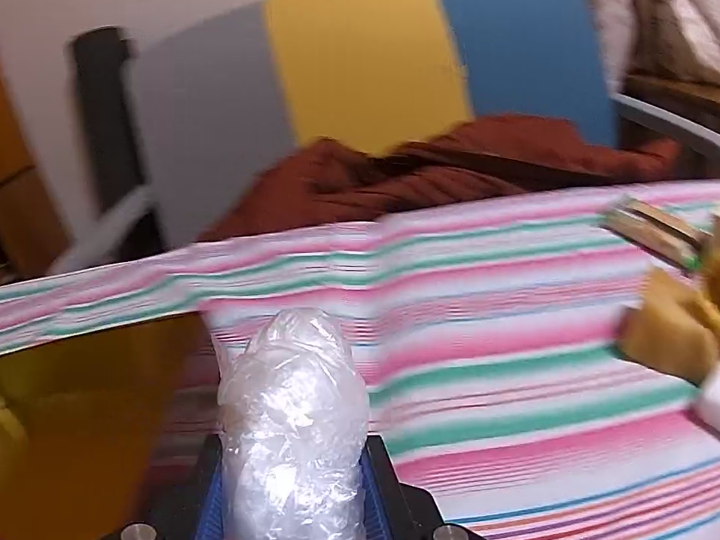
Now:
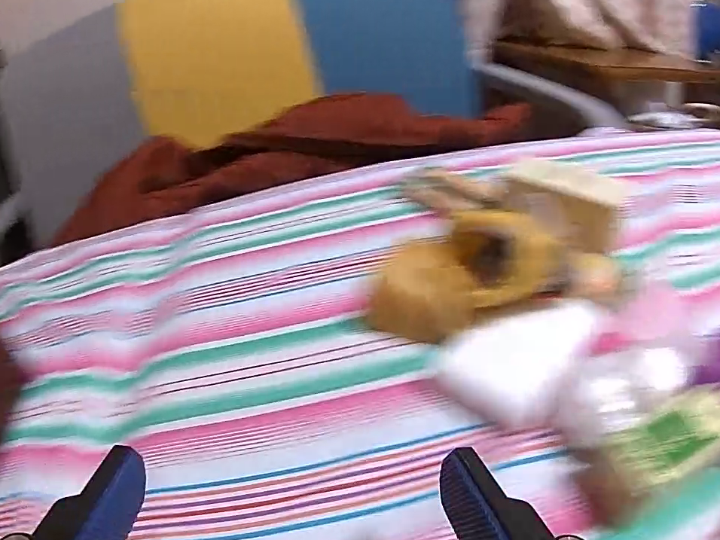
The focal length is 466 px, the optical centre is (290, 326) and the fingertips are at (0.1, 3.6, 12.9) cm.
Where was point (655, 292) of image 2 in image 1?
out of view
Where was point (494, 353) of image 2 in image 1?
out of view
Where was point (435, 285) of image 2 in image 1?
[697, 319]
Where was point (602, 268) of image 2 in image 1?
out of view
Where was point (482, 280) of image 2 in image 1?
out of view
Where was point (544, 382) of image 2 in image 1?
out of view
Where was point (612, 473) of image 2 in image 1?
out of view
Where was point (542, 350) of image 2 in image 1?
out of view
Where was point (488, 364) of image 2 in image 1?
out of view
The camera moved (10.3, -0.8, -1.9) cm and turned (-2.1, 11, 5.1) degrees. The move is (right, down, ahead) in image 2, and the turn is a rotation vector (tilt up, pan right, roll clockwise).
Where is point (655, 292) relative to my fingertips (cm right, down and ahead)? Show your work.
Same point in image 1: out of view, so can't triangulate
Estimated depth ≈ 19.8 cm
Right of the camera ≈ 20.2 cm
Down from the camera ≈ -1.9 cm
From the fingertips = (right, down, depth) - fingertips = (20.2, -1.9, 19.8) - (0.1, 3.6, 12.9) = (20.1, -5.5, 6.9) cm
Would the fingertips close on that exact spot? no
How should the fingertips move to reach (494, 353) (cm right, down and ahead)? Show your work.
Same point in image 1: out of view, so can't triangulate
Estimated depth ≈ 21.3 cm
Right of the camera ≈ 10.0 cm
Down from the camera ≈ 1.4 cm
From the fingertips = (right, down, depth) - fingertips = (10.0, 1.4, 21.3) - (0.1, 3.6, 12.9) = (9.9, -2.2, 8.4) cm
Would the fingertips close on that exact spot? no
